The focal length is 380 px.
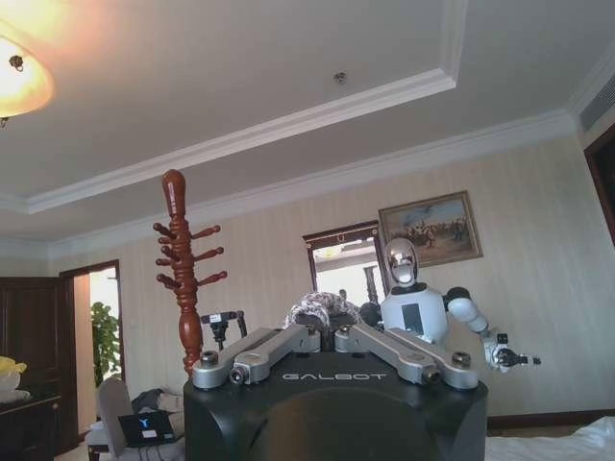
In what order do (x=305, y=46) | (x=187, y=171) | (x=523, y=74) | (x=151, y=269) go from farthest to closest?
(x=151, y=269), (x=187, y=171), (x=523, y=74), (x=305, y=46)

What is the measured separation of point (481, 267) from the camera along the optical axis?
3236 millimetres

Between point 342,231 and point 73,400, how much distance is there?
149.39 inches

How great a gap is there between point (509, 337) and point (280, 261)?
2153 millimetres

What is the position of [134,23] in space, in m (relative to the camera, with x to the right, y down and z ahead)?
(-0.808, -1.004, 1.787)

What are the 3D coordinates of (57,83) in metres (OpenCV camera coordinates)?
(-1.382, -0.845, 2.101)

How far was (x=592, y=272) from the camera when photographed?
2.965 meters

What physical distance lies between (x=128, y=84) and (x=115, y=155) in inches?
38.66

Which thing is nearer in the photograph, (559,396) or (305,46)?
(305,46)

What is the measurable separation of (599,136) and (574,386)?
1.931 m

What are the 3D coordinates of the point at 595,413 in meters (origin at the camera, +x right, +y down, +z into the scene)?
(2.215, 1.370, 2.835)

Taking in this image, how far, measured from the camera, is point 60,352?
14.490 feet

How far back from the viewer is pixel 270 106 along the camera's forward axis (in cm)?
269.4

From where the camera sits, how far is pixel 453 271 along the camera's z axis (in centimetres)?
330.6

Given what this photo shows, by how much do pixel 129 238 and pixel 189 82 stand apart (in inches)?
108.53

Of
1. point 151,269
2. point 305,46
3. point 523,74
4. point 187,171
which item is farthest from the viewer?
point 151,269

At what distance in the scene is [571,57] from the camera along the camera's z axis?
8.020 ft

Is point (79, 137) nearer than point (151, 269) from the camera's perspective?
Yes

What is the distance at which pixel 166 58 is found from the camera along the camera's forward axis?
6.722ft

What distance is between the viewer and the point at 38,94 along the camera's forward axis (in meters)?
1.554

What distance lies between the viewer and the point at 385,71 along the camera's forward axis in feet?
8.156

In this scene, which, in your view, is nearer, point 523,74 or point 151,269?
point 523,74

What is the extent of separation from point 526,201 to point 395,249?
7.033ft
